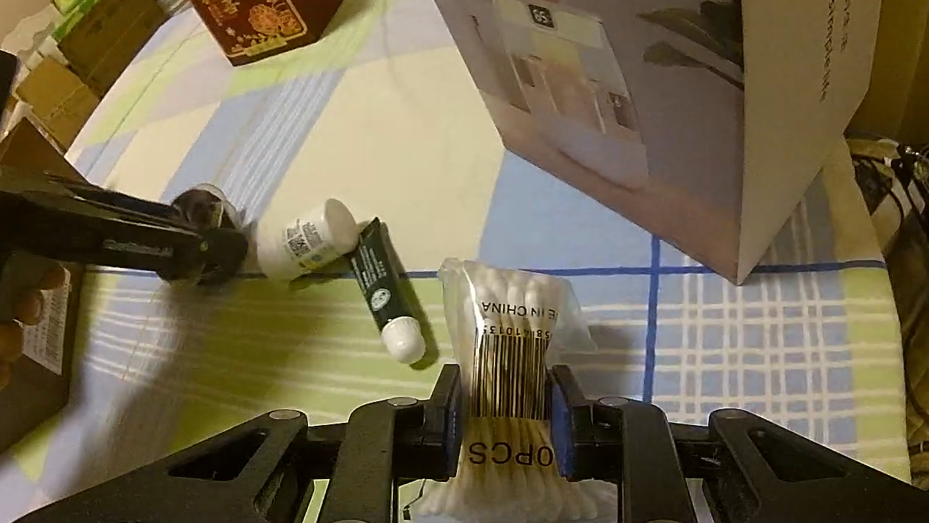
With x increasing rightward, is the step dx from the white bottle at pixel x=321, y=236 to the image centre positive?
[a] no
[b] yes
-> [b]
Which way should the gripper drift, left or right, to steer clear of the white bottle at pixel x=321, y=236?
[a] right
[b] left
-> [a]
